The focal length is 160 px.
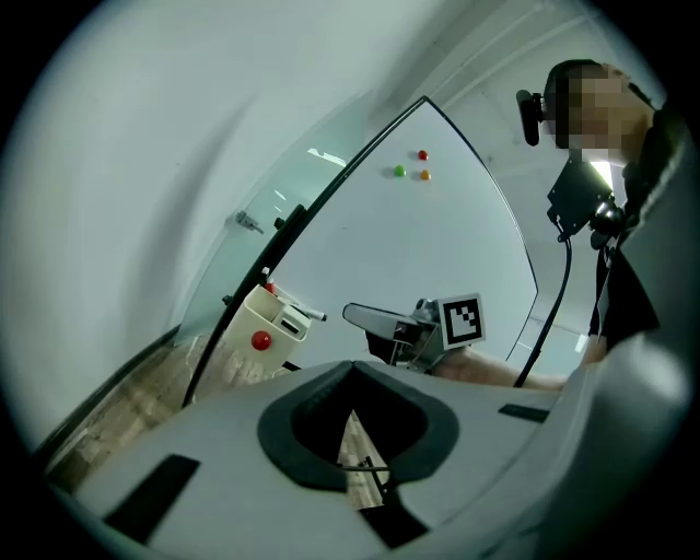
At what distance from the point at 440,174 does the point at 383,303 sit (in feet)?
1.291

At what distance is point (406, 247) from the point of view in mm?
389

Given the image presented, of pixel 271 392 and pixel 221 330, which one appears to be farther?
pixel 221 330

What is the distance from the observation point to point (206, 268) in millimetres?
858

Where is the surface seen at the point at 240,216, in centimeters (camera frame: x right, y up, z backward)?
(-61.1, 35.7, -79.2)

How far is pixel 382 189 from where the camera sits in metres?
0.354

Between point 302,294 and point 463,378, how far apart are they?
12.85 inches

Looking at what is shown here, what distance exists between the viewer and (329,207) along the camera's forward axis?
1.097 feet

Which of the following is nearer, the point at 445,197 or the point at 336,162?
the point at 445,197

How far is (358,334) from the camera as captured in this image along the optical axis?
39.3 cm

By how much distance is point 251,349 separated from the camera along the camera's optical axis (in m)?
0.235

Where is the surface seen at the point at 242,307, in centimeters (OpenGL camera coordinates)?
(-16.6, -4.4, -22.8)

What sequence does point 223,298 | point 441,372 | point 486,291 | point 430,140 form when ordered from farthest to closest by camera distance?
point 486,291 > point 430,140 > point 223,298 > point 441,372

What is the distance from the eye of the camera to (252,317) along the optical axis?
231 millimetres

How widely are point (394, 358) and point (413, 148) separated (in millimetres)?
498

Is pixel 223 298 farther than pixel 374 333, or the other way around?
pixel 223 298

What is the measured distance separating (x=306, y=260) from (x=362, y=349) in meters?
0.259

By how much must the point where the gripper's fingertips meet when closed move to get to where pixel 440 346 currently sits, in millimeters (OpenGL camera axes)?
(101, -27, -67)

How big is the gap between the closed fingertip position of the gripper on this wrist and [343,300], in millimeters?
262

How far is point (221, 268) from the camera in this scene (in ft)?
3.030

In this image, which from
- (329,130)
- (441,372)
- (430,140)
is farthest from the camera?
(329,130)

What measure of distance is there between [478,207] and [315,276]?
0.550 m

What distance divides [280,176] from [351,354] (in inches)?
41.98

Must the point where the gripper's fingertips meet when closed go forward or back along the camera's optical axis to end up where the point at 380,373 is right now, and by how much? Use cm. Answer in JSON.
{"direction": "back", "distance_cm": 2.5}

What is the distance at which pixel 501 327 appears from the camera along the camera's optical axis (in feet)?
1.865

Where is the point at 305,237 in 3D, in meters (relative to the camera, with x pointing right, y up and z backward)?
(-0.091, 0.088, -0.333)

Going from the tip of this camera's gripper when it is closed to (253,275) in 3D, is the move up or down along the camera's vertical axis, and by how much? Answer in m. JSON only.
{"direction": "up", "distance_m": 0.063}
